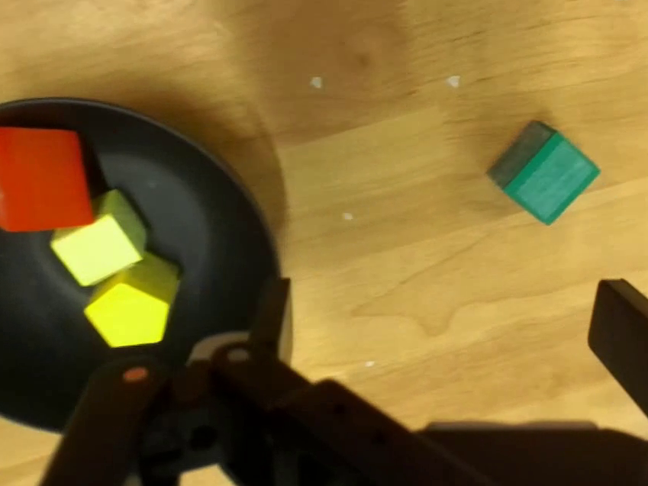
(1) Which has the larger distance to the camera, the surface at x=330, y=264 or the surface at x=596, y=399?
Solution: The surface at x=596, y=399 is the farther one.
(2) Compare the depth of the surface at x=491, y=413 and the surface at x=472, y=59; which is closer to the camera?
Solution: That would be the surface at x=472, y=59.
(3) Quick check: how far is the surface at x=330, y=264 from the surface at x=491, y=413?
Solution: About 17.2 centimetres apart.
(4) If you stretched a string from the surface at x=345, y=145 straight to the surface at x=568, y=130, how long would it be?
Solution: roughly 12.7 centimetres
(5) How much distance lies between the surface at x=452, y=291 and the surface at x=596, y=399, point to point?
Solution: Best guess: 15.2 centimetres.
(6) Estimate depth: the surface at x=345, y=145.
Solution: Depth: 30.6 centimetres.
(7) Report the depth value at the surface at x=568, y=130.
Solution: That's 31.3 centimetres.
